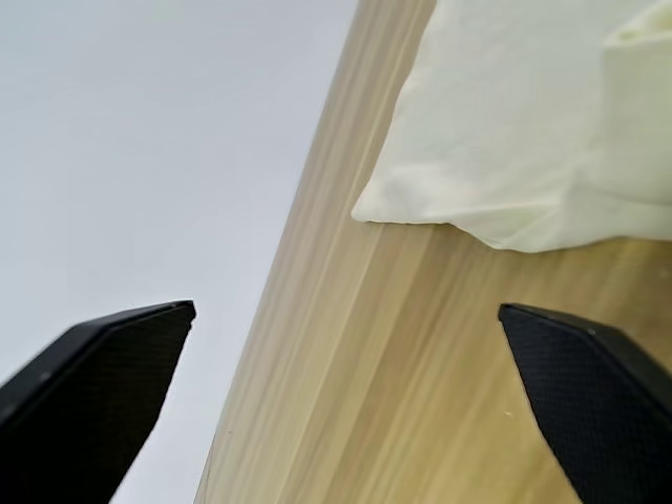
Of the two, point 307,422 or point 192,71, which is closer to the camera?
point 307,422

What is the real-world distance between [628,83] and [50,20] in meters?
0.731

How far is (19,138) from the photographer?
1.626 feet

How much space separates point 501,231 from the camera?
5.91 inches

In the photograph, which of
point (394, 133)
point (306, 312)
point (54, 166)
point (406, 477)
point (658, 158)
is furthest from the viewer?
point (54, 166)

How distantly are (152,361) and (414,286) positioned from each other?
0.518ft

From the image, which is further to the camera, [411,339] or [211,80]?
[211,80]

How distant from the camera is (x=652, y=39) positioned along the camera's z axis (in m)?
0.078

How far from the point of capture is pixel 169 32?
521 millimetres

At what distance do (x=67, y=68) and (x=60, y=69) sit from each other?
1.1cm

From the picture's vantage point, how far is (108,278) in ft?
1.933

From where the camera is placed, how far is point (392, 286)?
8.94 inches

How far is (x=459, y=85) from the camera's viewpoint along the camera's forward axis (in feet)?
0.694

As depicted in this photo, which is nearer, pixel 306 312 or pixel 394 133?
pixel 394 133

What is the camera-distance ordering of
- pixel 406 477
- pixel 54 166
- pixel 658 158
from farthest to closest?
pixel 54 166
pixel 406 477
pixel 658 158

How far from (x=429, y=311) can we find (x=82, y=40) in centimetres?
67.3

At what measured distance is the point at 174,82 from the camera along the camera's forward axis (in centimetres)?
54.3

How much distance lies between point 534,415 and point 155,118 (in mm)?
667

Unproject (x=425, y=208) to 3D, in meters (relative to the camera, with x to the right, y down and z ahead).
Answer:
(0.052, -0.040, 0.197)

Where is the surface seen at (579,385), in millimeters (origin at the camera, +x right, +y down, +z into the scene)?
(48, 23, 64)

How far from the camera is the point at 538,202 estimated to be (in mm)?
139

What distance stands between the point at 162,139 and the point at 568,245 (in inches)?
24.97

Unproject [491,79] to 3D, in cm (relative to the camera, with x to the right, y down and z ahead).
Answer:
(8.8, -11.3, 18.6)
